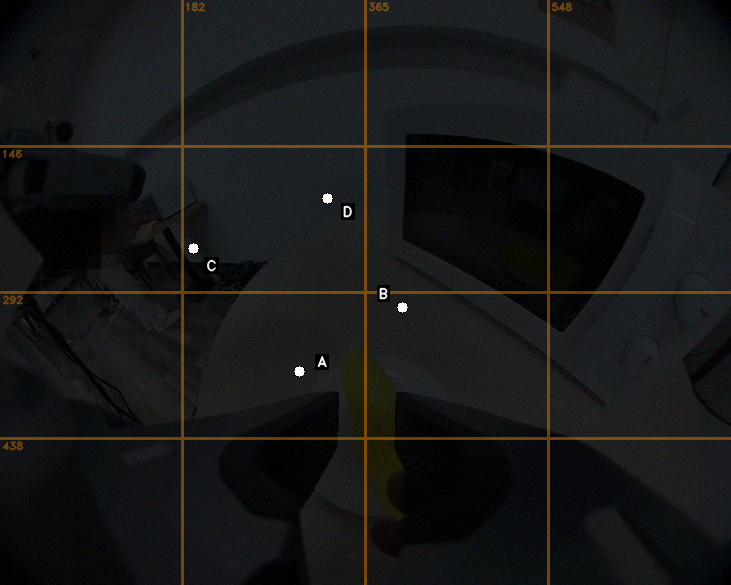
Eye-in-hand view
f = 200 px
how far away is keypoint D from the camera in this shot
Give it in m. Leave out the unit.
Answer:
1.181
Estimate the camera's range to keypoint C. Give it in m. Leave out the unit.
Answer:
1.766
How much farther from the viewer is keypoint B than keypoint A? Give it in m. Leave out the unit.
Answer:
0.071
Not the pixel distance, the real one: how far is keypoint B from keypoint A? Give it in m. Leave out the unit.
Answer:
0.167
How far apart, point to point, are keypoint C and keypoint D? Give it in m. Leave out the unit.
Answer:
1.753
